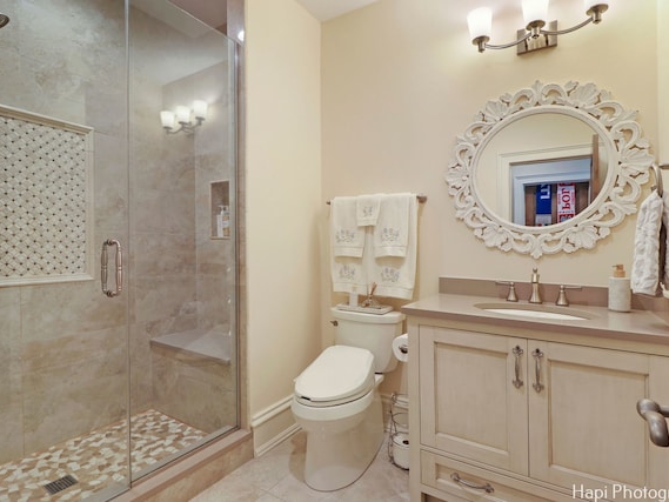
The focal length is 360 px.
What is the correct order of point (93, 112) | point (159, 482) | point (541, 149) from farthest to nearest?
point (93, 112), point (541, 149), point (159, 482)

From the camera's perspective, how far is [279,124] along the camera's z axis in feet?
7.13

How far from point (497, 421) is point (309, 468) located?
89cm

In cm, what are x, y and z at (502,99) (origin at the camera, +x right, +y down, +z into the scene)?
(87, -79, 187)

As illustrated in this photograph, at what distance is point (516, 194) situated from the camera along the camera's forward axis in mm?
1849

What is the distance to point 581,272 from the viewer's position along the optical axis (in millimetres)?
1704

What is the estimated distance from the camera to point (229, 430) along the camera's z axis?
6.33 feet

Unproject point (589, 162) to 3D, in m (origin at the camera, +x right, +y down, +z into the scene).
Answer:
(1.20, -0.42, 1.69)

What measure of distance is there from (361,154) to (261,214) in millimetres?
770

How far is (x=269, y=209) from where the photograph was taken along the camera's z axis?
2.11 m

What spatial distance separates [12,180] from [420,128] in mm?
2219

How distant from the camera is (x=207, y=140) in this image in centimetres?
226

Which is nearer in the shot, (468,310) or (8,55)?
(468,310)

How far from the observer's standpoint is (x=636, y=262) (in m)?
1.26

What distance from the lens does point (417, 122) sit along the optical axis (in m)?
2.12

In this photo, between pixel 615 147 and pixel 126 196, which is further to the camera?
pixel 126 196

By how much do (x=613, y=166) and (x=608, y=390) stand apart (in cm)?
101

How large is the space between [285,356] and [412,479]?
0.97m

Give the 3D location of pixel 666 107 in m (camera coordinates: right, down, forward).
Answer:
(1.35, -0.59, 1.47)

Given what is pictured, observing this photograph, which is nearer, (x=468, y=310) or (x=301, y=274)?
(x=468, y=310)

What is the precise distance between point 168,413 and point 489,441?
182 cm

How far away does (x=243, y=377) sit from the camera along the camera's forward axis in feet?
6.46

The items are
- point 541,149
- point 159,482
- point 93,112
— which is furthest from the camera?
point 93,112
